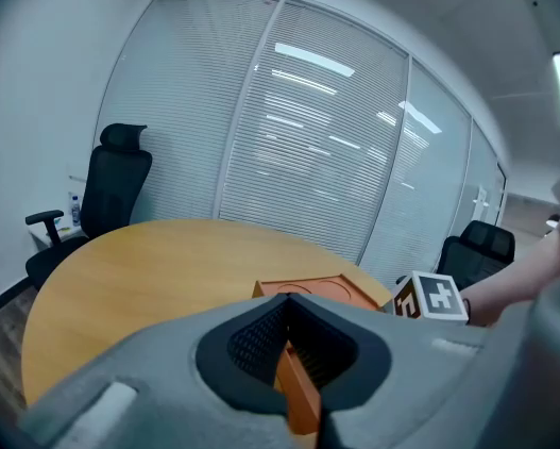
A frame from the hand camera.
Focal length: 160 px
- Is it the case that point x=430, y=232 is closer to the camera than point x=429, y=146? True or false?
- false
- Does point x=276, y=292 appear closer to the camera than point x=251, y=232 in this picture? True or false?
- true
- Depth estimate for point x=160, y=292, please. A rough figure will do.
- 0.30 m
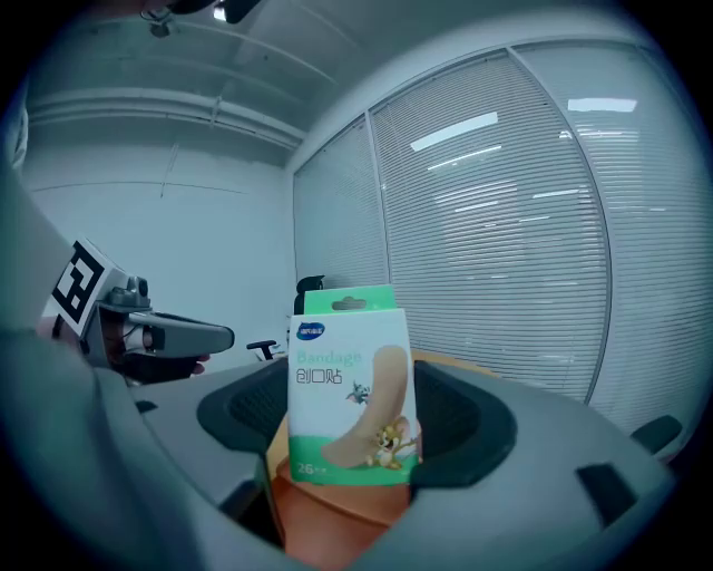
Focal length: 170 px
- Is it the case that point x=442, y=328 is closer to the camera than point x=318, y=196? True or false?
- true
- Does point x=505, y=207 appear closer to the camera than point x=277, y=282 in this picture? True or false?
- true
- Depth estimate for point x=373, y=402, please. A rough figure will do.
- 0.07 m
